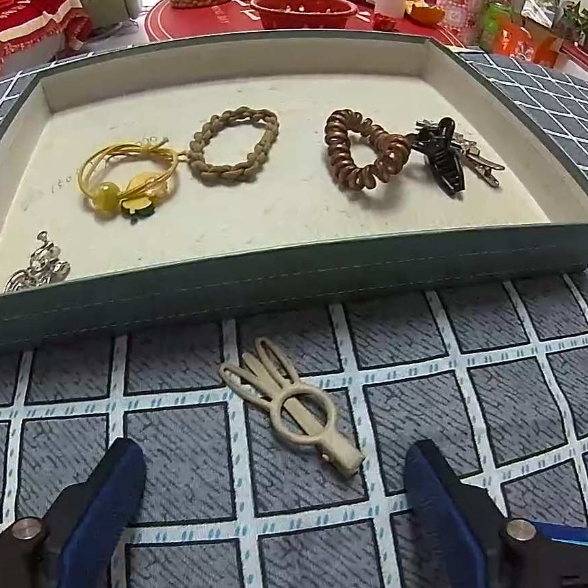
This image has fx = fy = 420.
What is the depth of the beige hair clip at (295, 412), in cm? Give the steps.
Real size ≈ 2.0 cm
Edges: (275, 433), (321, 388)
Apparent size = √((321 - 275)² + (433 - 388)²) = 64 px
Depth = focal length × real size / apparent size = 420 × 2.0 / 64 = 13.1 cm
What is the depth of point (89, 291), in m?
0.12
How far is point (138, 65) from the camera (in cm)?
23.4
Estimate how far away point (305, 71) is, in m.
0.26
